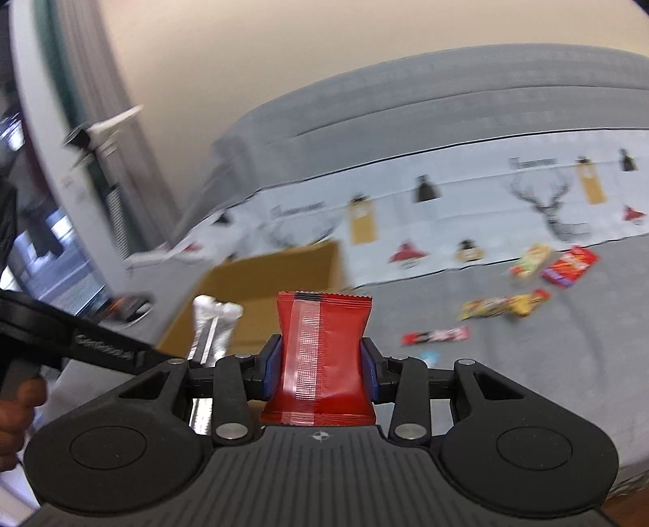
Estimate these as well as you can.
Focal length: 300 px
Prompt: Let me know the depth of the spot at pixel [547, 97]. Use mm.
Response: The spot at pixel [547, 97] sits about 513 millimetres away.

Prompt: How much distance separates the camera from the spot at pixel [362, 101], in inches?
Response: 26.8 inches from the camera.

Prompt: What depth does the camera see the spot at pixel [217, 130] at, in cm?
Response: Close to 98.1 centimetres.

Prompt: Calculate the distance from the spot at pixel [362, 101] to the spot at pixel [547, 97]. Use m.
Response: Approximately 0.500 metres.

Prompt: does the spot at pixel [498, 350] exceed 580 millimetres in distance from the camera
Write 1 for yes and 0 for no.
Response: 0

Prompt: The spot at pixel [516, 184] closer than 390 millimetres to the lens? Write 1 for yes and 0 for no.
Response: 0

